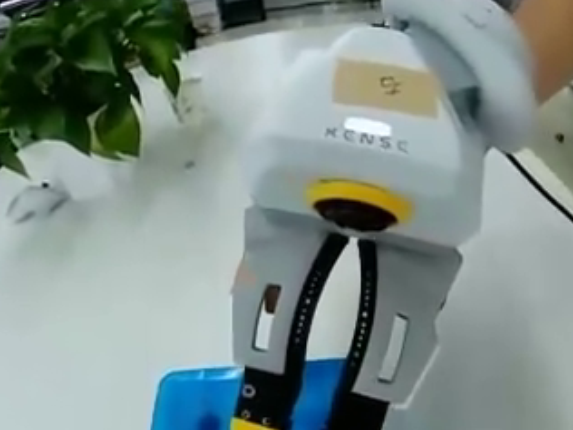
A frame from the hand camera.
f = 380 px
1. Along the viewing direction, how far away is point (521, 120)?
about 9.3 cm
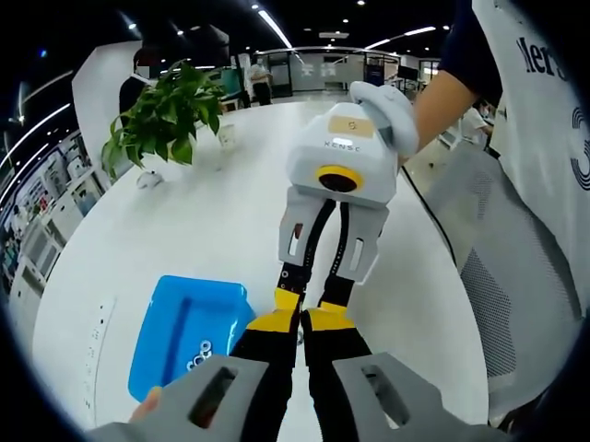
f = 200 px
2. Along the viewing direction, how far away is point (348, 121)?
about 10.0 cm
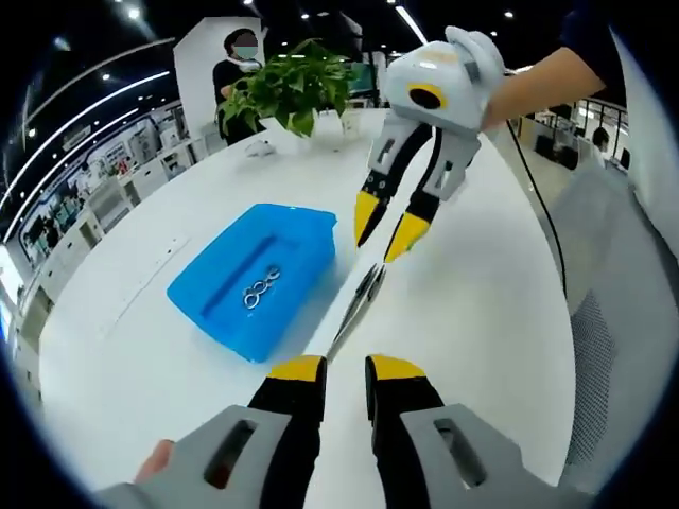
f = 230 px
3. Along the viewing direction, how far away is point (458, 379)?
about 14.0 cm
